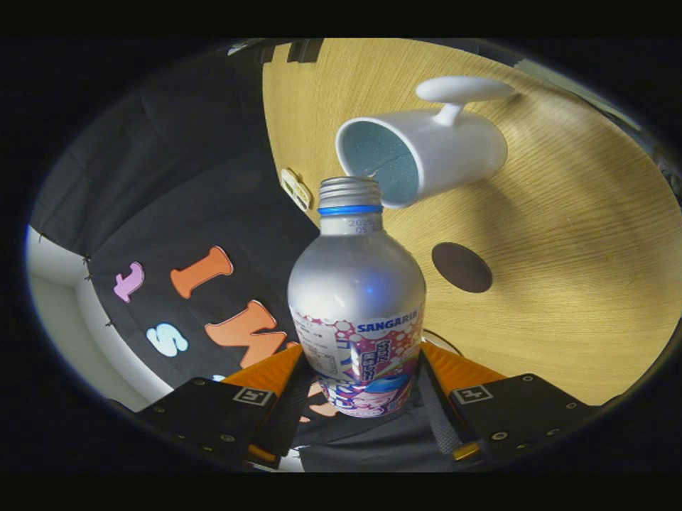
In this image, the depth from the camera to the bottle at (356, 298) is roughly 8.3 centimetres.
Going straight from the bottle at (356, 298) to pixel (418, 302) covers 2.9 centimetres.
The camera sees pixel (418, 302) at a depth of 9.2 centimetres.
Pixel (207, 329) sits 65.5 centimetres from the camera.
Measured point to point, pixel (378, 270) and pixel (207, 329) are 78.4 centimetres apart.
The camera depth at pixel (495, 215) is 14.4 centimetres.
